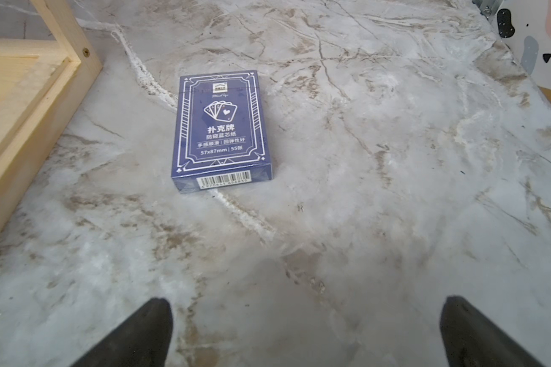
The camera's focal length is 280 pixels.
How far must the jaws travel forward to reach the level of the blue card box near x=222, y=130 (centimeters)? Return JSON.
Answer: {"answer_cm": 11.1}
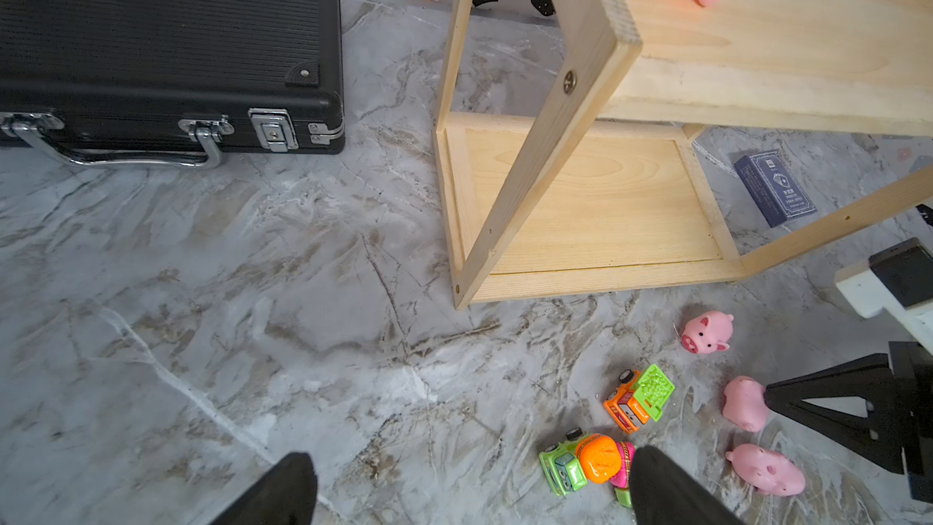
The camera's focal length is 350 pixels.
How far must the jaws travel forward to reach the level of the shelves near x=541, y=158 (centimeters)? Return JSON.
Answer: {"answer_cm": 7.7}
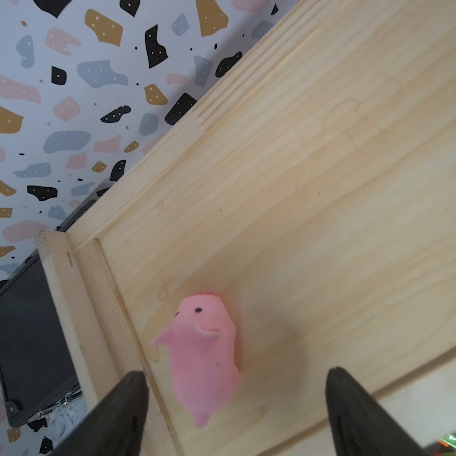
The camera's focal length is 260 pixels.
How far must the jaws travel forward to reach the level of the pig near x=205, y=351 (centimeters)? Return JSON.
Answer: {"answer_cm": 1.6}
